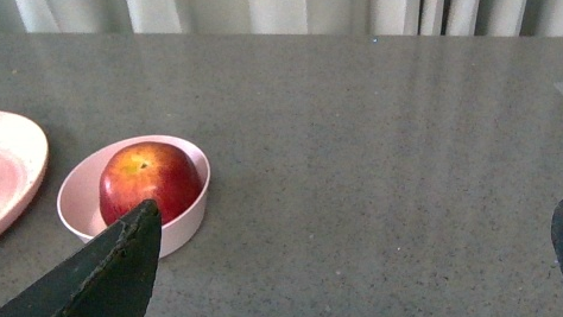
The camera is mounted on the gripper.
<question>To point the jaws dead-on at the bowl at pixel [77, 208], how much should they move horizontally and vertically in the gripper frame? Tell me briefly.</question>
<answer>The gripper should go 20.6 cm left and 19.6 cm down.</answer>
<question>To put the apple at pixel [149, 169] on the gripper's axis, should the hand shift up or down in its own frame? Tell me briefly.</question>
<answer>Shift down.</answer>
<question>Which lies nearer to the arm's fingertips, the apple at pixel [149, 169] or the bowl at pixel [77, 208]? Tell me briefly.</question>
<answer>The apple is nearer.</answer>
